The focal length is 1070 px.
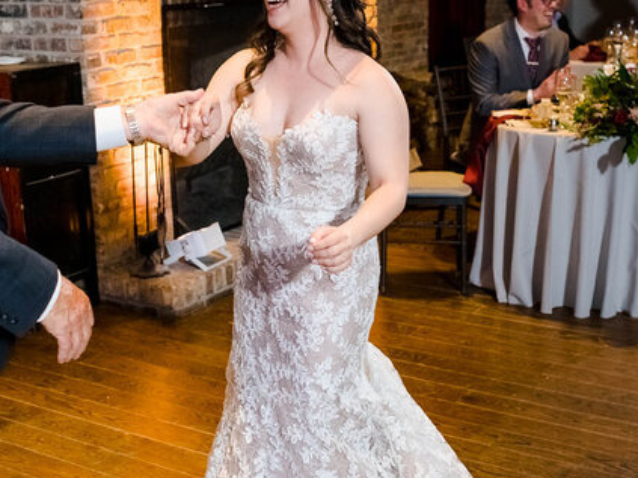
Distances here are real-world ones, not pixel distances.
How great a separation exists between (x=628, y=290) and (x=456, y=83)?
13.3 feet

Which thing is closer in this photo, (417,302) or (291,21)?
(291,21)

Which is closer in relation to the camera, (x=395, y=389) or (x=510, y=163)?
(x=395, y=389)

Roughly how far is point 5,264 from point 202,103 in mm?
963

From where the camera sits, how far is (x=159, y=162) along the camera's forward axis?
5559mm

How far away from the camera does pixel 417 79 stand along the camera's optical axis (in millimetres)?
8400

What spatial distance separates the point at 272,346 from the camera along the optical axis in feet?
8.92

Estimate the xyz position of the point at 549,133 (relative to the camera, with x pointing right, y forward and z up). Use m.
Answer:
(1.05, 5.05, 0.48)

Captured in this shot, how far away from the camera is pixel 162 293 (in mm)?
5121

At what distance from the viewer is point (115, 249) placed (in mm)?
5463

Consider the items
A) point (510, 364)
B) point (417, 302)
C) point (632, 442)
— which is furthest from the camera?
point (417, 302)

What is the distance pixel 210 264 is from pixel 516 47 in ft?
6.70

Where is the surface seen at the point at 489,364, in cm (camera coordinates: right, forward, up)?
(70, 451, -52)

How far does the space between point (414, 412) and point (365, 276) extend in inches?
17.3

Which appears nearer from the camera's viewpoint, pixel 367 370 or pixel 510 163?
pixel 367 370

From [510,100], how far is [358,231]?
3518mm

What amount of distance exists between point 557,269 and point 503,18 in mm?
5508

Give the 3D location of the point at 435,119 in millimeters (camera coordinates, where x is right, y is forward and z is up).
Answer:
(833, 7916, 859)

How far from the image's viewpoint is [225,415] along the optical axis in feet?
9.46

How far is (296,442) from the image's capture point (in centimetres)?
268

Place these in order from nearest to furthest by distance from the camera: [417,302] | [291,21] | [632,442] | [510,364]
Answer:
[291,21] → [632,442] → [510,364] → [417,302]

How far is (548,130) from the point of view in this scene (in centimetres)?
512

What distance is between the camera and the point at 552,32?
6110 mm
